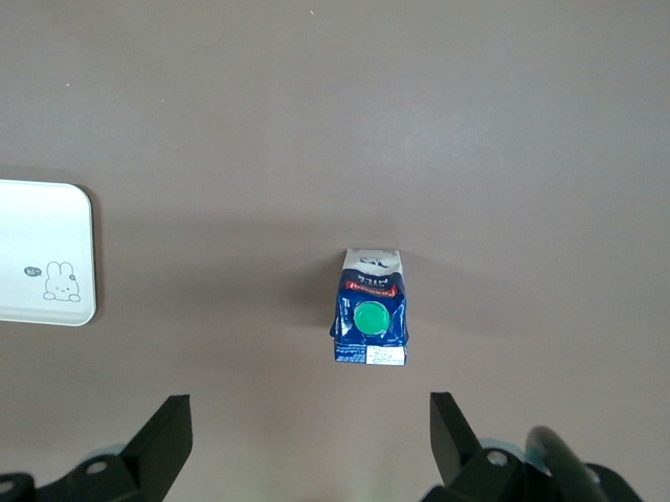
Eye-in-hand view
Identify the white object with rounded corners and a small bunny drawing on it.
It looks like a white tray or a flat container lid.
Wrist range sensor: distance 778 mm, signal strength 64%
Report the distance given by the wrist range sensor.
778 mm
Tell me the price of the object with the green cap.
I can't tell its price from the photo.
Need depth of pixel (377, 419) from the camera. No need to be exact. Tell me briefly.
639mm, roughly.
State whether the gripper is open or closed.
The gripper is open, with its two fingers spread apart.
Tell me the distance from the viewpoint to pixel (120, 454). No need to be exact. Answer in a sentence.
Pixel (120, 454) sits about 112mm away.
